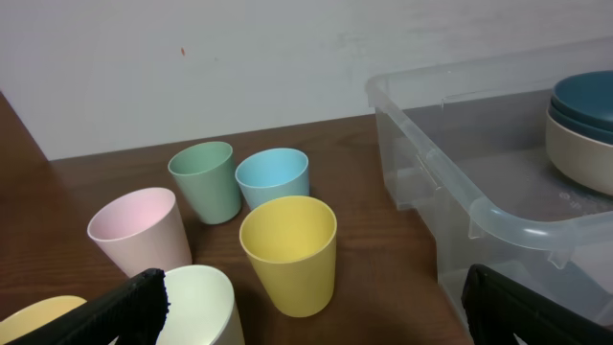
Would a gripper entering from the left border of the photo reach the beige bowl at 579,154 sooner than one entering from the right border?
no
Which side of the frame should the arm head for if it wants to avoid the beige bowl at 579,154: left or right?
left
